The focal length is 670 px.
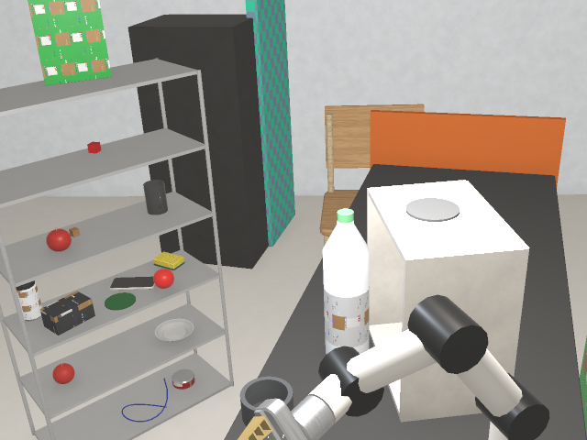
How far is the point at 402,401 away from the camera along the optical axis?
1139mm

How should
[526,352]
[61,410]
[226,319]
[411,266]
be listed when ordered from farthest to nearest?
[226,319] > [61,410] > [526,352] > [411,266]

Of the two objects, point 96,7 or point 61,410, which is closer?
point 96,7

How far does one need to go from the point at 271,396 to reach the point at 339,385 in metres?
0.300

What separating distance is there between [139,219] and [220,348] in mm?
789

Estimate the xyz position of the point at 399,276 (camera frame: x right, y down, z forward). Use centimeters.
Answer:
(21.7, 11.6, 136.5)

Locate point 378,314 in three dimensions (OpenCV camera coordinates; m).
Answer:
(0.179, 0.200, 1.401)

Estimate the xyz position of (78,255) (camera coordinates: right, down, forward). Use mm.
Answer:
(-640, 105, 1981)

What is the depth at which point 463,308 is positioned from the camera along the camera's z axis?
1070 millimetres

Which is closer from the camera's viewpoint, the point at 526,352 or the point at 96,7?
the point at 526,352

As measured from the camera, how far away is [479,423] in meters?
1.148

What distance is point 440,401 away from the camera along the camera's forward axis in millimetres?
1148

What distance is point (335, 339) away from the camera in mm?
1293

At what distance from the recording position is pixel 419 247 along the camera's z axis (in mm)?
1056

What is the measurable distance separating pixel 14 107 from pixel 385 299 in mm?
1068

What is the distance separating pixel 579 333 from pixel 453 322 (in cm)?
215.5

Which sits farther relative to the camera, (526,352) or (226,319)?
(226,319)

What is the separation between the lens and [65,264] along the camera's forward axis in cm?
193.2

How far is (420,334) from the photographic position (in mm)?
856

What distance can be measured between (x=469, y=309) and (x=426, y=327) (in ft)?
0.831

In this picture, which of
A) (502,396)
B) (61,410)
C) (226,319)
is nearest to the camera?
(502,396)

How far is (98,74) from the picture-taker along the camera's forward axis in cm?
195.8

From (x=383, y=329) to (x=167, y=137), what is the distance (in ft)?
3.674
